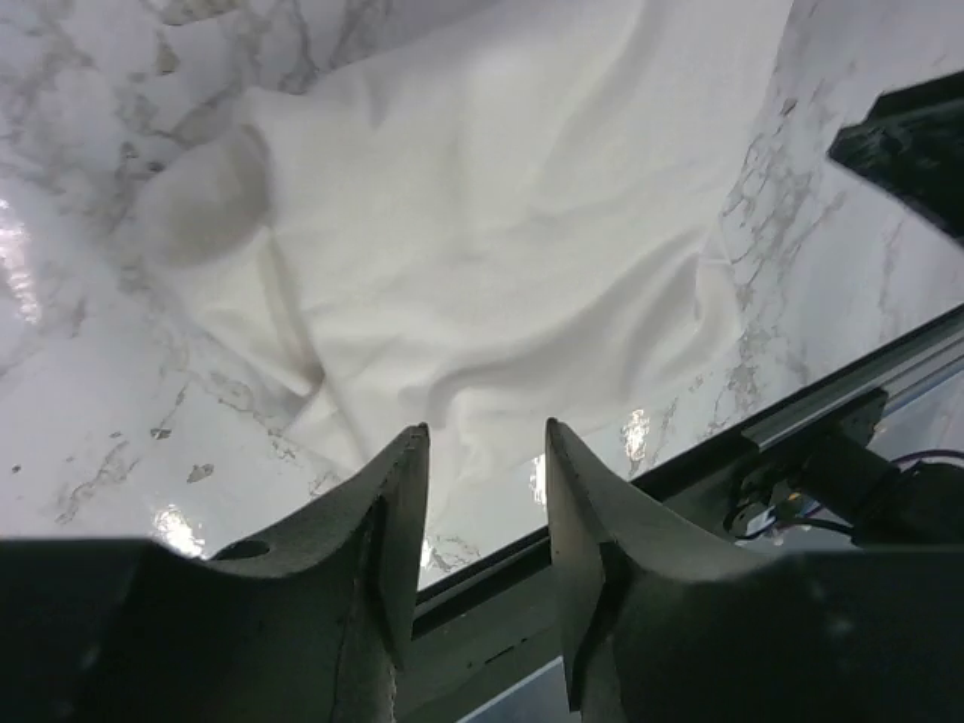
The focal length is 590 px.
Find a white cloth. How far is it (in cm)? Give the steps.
Location: (454, 240)
Edges: (245, 356), (770, 72)
Span in the image = √((770 - 245)² + (356 - 72)²) = 597 px
Actual span ≈ 22.7 cm
Depth = focal length · actual span / span in the image = 590 · 22.7 / 597 = 22.4 cm
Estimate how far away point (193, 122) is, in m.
0.181
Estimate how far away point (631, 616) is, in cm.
5.8
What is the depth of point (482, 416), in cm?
26.4
